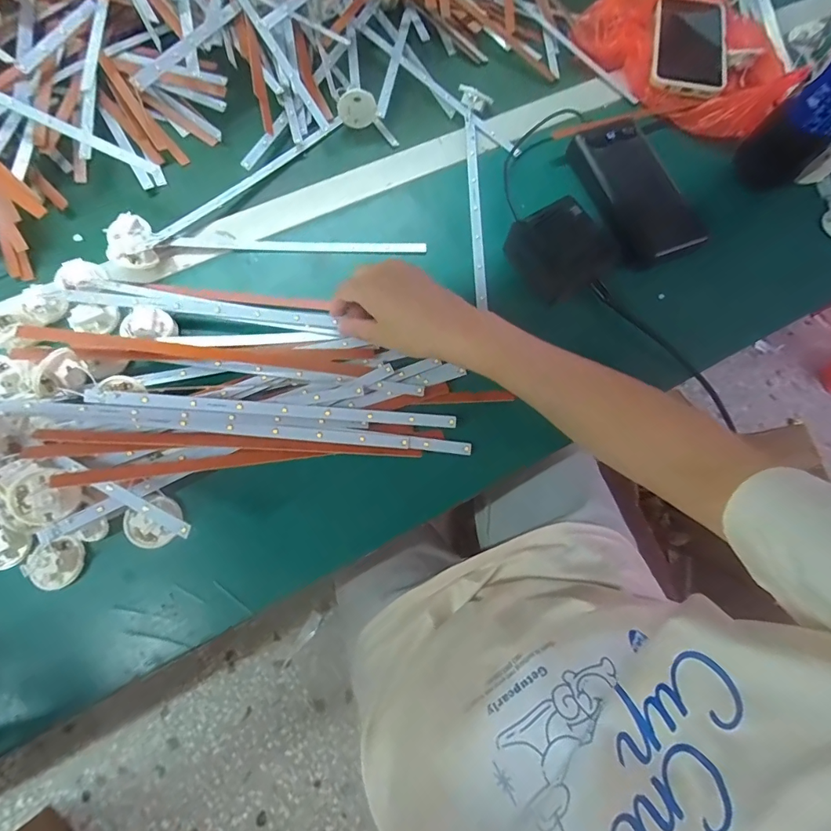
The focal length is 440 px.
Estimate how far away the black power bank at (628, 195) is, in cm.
42.9
